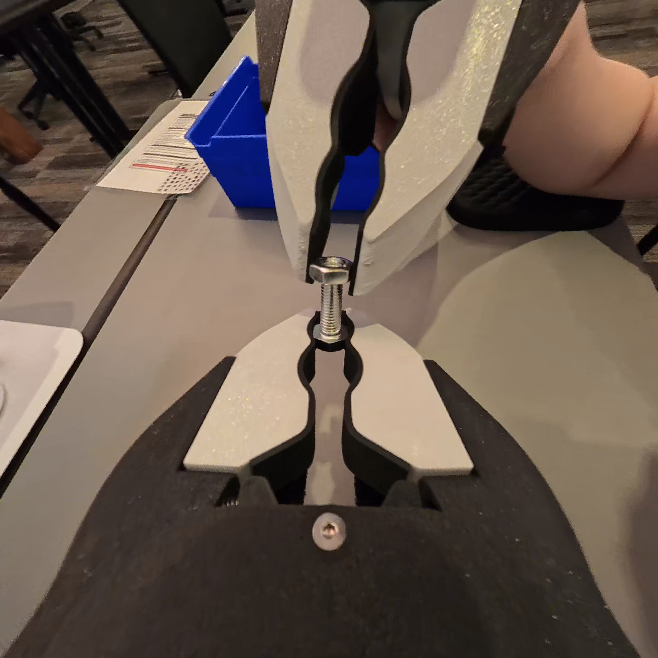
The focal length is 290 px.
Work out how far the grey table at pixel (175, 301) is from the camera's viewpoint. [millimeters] 347 mm
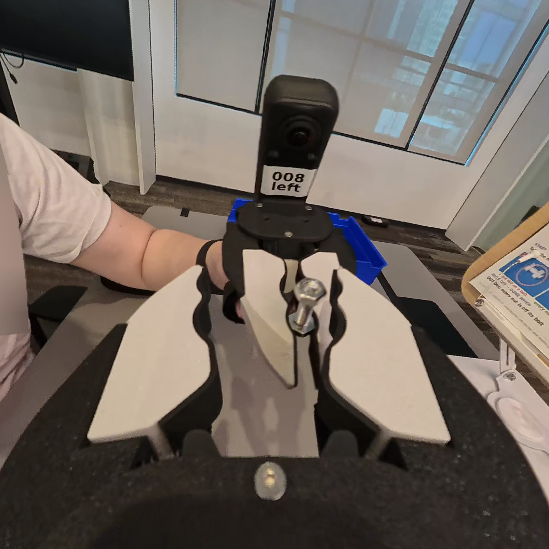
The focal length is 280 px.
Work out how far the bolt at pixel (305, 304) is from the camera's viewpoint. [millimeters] 135 mm
